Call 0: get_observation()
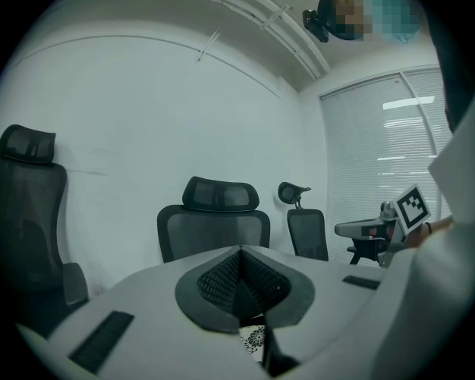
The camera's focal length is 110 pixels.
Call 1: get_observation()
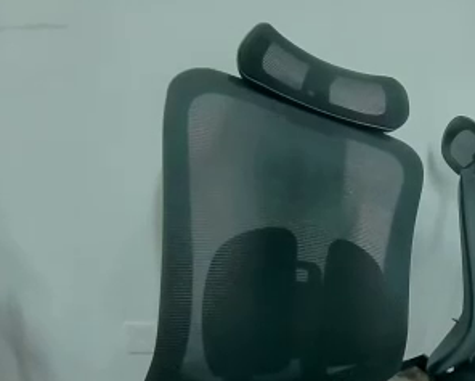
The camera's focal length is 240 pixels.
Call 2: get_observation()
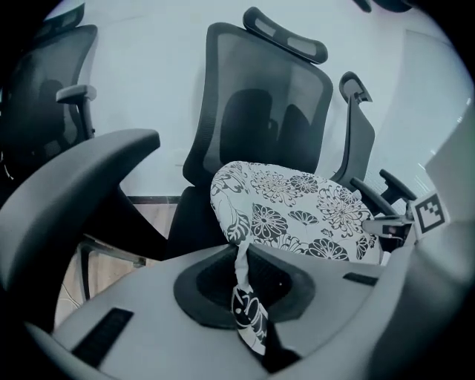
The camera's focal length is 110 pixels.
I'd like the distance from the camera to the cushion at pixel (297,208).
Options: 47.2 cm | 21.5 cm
21.5 cm

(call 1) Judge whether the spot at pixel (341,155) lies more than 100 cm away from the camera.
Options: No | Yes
No

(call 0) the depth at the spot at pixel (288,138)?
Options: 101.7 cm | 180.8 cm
101.7 cm

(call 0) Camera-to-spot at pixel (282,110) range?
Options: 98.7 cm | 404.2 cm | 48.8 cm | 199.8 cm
98.7 cm

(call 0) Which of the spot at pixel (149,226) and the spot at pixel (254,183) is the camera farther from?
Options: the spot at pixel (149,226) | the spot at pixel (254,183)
the spot at pixel (254,183)

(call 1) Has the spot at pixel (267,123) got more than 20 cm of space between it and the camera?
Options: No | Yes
Yes

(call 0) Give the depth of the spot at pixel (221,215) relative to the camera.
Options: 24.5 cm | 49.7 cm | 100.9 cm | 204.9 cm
49.7 cm

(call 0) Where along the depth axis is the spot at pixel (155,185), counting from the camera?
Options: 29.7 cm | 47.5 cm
47.5 cm

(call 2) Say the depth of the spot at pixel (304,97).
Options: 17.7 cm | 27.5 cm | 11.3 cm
27.5 cm

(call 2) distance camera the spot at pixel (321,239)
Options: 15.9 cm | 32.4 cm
15.9 cm

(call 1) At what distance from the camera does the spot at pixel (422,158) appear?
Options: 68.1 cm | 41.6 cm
68.1 cm

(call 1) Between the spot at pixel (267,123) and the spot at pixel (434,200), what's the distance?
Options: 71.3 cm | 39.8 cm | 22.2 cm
71.3 cm

